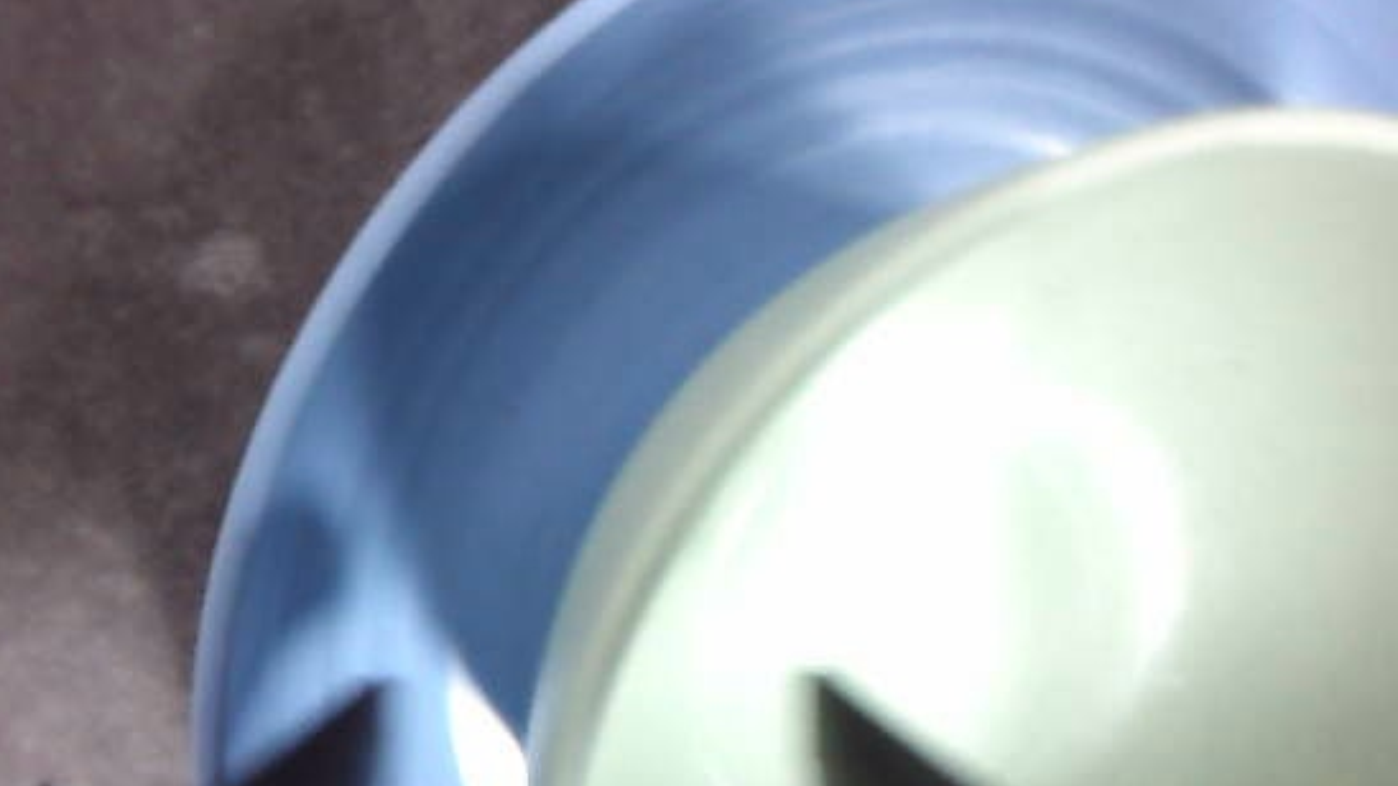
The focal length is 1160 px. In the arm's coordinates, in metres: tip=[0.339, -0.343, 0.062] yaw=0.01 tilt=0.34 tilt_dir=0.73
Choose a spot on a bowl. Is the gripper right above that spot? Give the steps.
Bowl: at (991, 555)
Spot straight below the gripper: (548, 622)
Gap right in the image ≈ 0.060 m
Gap up in the image ≈ 0.007 m
Image right, in the arm's axes = (cos(yaw), sin(yaw)) = (cos(0.01), sin(0.01)) = (1.000, 0.010)
Image up, in the arm's axes = (-sin(yaw), cos(yaw)) = (-0.010, 1.000)
Move = gap right · image right + gap up · image up = 0.060 · (1.000, 0.010) + 0.007 · (-0.010, 1.000) = (0.060, 0.008) m
Target = tip + move = (0.339, -0.343) + (0.060, 0.008) = (0.399, -0.335) m
Length of the move = √(0.060² + 0.008²) = 0.061 m
Lined up (within 0.02 m)? 0.061 ≥ 0.02, so no
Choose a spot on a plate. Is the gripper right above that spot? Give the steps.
Plate: at (534, 302)
Spot straight below the gripper: (548, 622)
Gap right in the image ≈ -0.003 m
Gap up in the image ≈ 0.042 m
Image right, in the arm's axes = (cos(yaw), sin(yaw)) = (cos(0.01), sin(0.01)) = (1.000, 0.010)
Image up, in the arm's axes = (-sin(yaw), cos(yaw)) = (-0.010, 1.000)
Move = gap right · image right + gap up · image up = -0.003 · (1.000, 0.010) + 0.042 · (-0.010, 1.000) = (-0.003, 0.042) m
Target = tip + move = (0.339, -0.343) + (-0.003, 0.042) = (0.336, -0.301) m
Length of the move = √((-0.003)² + 0.042²) = 0.042 m
Lined up (within 0.02 m)? 0.042 ≥ 0.02, so no
